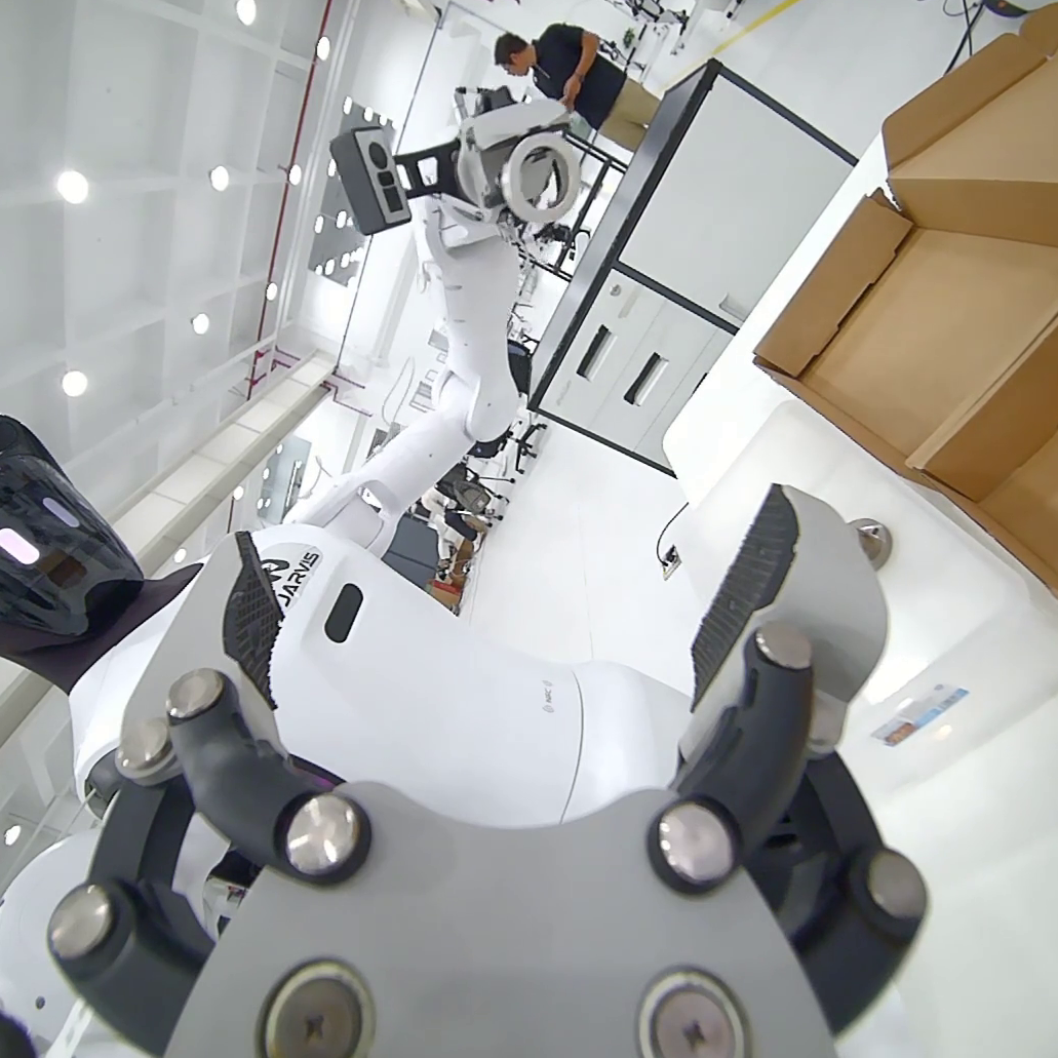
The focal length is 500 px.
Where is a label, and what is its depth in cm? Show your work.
Location: (921, 710)
Endpoints: (877, 739), (952, 686)
Span in the image = √((952 - 877)² + (739 - 686)²) = 92 px
Physical span ≈ 6.7 cm
Depth = focal length × physical span / span in the image = 500 × 6.7 / 92 = 36.4 cm
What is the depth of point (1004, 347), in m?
0.375
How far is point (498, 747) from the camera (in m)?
0.448
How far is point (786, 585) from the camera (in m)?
0.078
